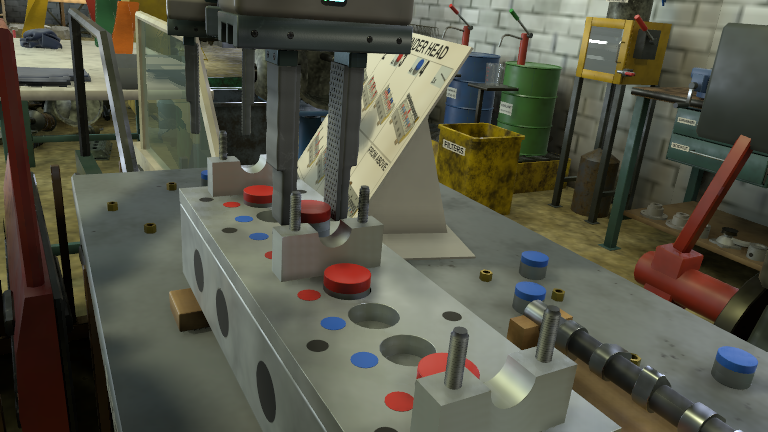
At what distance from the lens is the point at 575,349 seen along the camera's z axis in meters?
0.50

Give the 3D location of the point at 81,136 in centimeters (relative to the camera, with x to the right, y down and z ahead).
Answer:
(-99.6, -26.2, 194.6)

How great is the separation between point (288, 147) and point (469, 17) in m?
5.18

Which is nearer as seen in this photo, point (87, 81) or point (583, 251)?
point (87, 81)

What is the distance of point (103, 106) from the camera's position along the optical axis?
5352 millimetres

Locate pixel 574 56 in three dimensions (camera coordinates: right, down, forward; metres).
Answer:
(1.370, -1.147, 4.250)

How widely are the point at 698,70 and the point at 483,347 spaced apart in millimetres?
2853

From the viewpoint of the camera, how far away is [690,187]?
3.50 metres

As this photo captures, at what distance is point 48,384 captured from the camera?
1167 millimetres

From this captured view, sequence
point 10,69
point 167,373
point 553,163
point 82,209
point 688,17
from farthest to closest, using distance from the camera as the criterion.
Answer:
point 553,163, point 688,17, point 10,69, point 82,209, point 167,373

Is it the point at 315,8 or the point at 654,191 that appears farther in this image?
the point at 654,191

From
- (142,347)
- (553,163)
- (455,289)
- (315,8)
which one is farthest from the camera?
(553,163)

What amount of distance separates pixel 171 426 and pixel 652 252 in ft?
3.21

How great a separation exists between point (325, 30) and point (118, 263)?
426 millimetres

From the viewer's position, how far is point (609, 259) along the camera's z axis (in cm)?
313.6

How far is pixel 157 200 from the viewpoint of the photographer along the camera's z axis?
2.898ft

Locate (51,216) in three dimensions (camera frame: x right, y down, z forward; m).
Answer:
(-1.730, 0.003, 3.073)

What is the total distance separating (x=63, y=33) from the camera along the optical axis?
11.15 metres

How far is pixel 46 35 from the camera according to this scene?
10.301ft

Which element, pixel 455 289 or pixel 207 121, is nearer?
pixel 455 289

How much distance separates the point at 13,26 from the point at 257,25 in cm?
1279.1

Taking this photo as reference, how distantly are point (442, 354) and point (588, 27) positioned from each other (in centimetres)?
361.9

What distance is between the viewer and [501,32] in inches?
192.77
